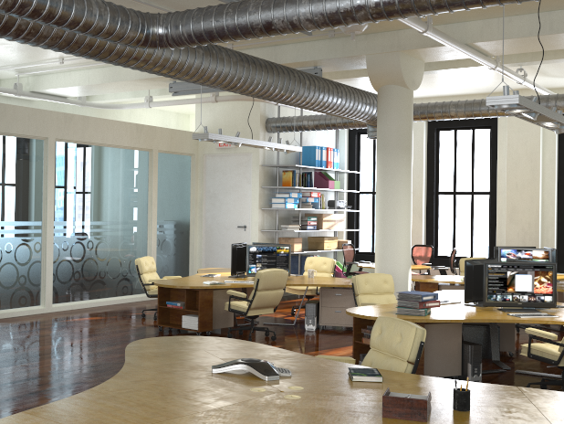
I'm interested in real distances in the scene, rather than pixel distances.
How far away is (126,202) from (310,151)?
4.49 meters

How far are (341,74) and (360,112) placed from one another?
2298 millimetres

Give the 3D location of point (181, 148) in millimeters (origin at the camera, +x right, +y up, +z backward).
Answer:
(-2129, 1339, -16955)

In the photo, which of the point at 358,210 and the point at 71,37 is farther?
the point at 358,210

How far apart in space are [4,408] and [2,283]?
242 inches

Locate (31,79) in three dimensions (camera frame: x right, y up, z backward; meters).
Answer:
(-4.97, 2.65, -15.57)

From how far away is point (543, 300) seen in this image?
9675 mm

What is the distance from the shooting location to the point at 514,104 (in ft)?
26.9

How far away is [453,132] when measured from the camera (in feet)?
82.4

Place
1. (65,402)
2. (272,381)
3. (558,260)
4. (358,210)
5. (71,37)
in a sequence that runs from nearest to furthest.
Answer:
1. (65,402)
2. (272,381)
3. (71,37)
4. (558,260)
5. (358,210)

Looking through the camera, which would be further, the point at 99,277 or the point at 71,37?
the point at 99,277

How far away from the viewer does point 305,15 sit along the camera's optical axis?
6901 mm

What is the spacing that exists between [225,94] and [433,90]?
4.42 meters

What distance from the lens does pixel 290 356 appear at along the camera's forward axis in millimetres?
6113

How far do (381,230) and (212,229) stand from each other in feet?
19.1

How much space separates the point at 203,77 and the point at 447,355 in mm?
4119

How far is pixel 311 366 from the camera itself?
5.75m

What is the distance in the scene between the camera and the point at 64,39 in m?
7.37

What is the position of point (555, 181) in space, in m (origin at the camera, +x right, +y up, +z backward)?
(5.53, 0.63, -17.66)

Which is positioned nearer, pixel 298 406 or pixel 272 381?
pixel 298 406

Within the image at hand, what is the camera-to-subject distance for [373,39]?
12.1 meters

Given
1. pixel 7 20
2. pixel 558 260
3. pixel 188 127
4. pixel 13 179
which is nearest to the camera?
pixel 7 20

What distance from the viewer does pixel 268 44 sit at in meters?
12.8
